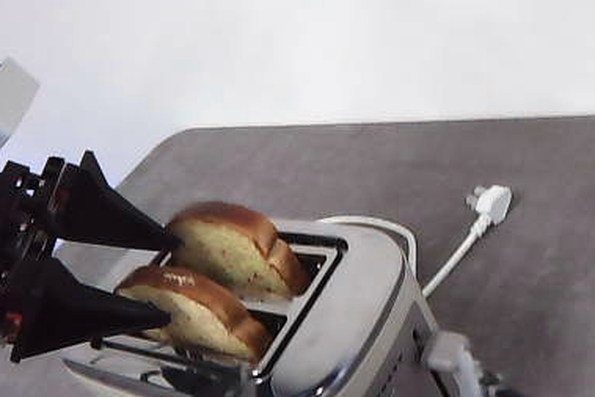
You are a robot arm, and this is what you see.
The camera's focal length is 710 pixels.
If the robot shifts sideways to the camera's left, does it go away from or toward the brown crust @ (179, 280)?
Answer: Toward.
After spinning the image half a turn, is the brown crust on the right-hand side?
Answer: Yes.
